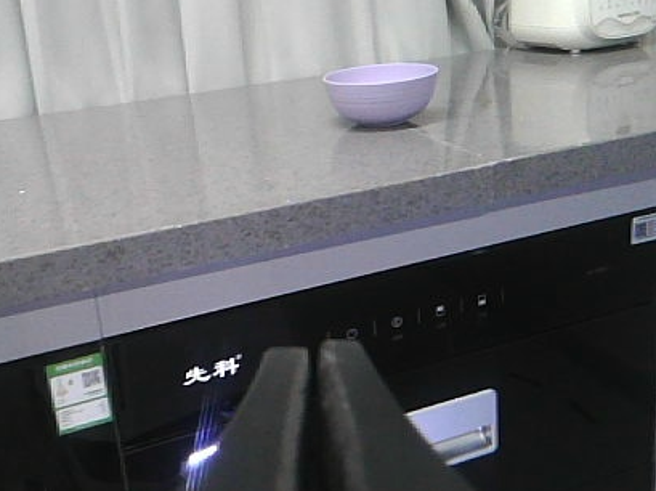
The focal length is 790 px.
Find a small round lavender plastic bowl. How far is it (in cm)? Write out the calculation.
Position in the image: (374, 95)
Endpoints: (328, 94), (432, 94)
Size in the image = 432 - 328 = 104 px
Real size ≈ 11.7 cm
Distance = focal length × real size / size in the image = 790 × 11.7 / 104 = 88.9 cm
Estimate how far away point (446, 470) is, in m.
0.082
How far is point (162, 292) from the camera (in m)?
0.668
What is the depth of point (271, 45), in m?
1.310
